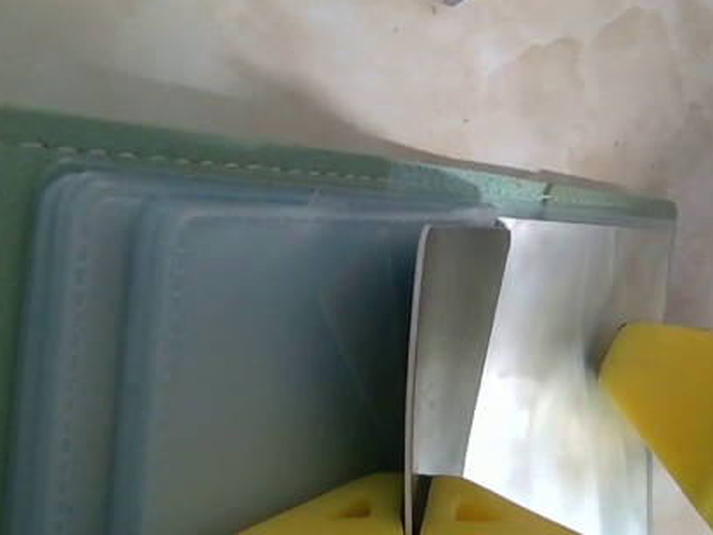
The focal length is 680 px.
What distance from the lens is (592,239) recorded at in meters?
0.140

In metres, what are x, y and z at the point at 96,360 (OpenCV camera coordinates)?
(-0.026, 0.009, 0.071)

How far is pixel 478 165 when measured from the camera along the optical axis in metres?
0.116

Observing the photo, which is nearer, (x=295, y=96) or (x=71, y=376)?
(x=71, y=376)

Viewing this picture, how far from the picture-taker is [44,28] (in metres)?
0.070

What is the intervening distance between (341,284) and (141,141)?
0.031 m

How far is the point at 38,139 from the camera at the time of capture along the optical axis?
0.227 ft

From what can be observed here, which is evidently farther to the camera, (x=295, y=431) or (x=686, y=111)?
(x=686, y=111)

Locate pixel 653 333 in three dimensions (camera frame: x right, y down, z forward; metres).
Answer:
(0.060, 0.013, 0.134)

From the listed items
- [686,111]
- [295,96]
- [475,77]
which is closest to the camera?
[295,96]

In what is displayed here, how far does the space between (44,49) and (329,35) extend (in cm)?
3.6

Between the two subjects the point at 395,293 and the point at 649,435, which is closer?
the point at 395,293

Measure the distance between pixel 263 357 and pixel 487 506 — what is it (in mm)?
32

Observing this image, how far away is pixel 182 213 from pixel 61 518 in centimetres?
3.3

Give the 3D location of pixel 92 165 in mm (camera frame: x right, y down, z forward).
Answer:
(-27, -11, 72)

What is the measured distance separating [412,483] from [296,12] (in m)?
0.061

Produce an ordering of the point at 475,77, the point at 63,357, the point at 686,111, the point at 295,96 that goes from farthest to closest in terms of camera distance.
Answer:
1. the point at 686,111
2. the point at 475,77
3. the point at 295,96
4. the point at 63,357

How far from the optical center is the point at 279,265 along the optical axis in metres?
0.084

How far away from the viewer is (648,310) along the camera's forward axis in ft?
0.529

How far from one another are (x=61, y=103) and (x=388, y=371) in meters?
0.055

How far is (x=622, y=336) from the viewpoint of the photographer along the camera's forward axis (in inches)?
5.56

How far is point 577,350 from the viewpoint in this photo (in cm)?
14.3

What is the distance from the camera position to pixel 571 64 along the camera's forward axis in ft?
0.418
